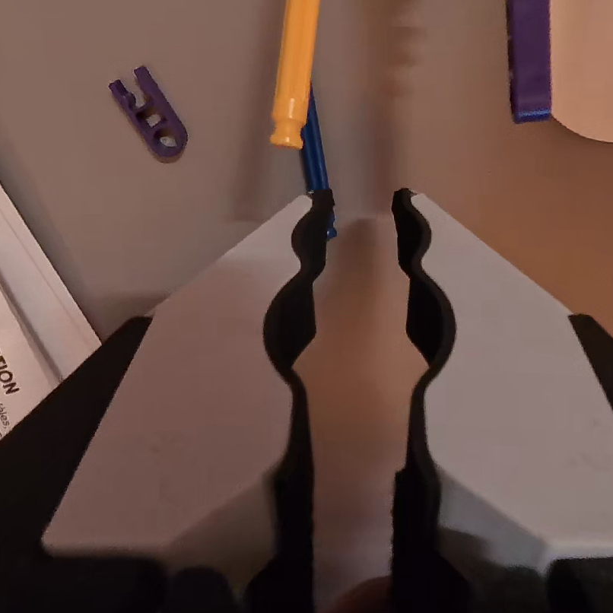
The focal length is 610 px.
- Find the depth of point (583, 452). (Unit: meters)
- 0.072 meters.
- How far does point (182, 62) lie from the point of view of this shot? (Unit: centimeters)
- 16.1 centimeters.
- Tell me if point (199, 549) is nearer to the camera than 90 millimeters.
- Yes.
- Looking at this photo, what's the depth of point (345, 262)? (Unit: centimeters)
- 19.0 centimeters.
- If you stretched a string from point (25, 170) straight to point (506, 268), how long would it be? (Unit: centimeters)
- 13.7 centimeters.
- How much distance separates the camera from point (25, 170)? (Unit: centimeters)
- 17.6 centimeters.
